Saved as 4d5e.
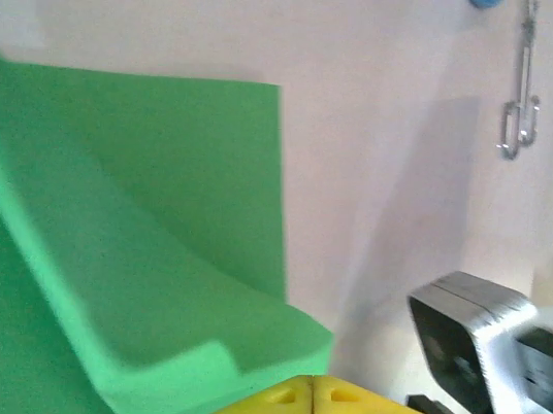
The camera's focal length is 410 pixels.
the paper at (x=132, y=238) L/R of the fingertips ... Left.
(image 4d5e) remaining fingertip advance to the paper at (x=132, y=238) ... 7 mm.
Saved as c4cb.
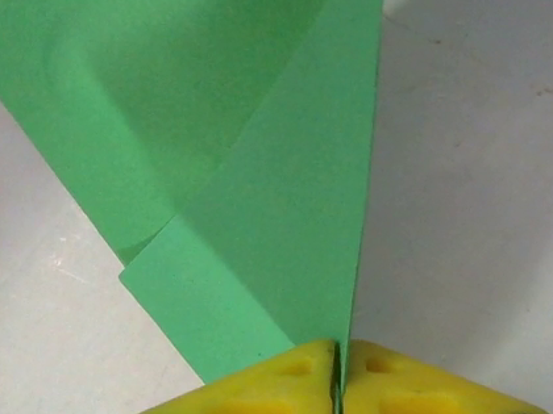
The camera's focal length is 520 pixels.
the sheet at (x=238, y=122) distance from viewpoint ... 121 mm.
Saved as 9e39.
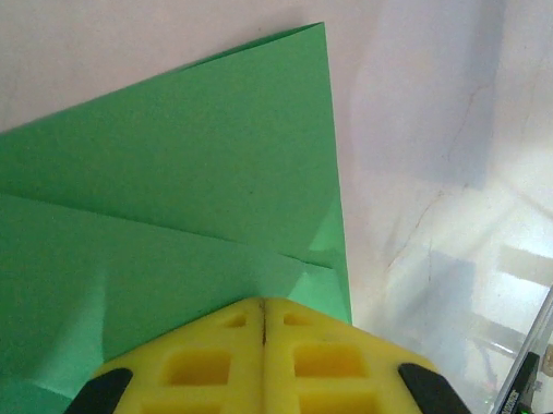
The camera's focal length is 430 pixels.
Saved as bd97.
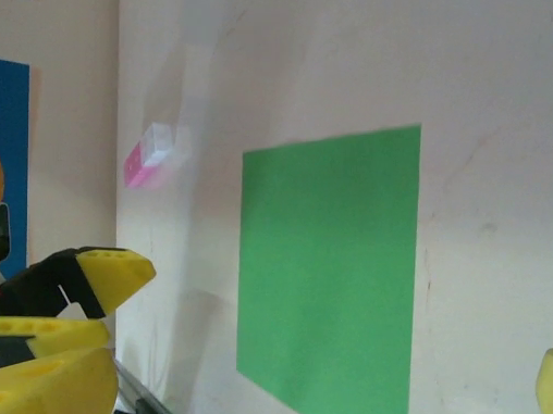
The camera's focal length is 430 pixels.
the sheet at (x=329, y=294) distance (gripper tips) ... 189 mm.
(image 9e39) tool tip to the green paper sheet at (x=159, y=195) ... 42 mm.
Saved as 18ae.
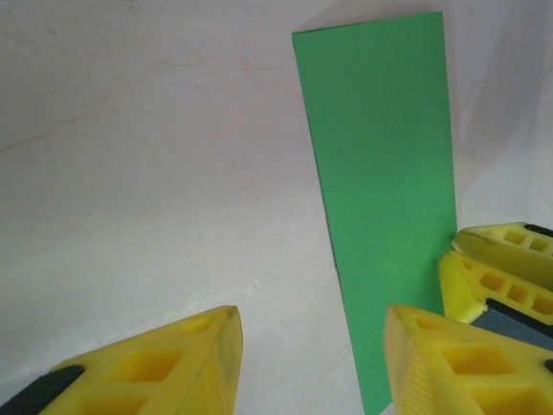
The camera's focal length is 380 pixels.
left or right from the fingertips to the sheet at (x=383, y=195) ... Right.
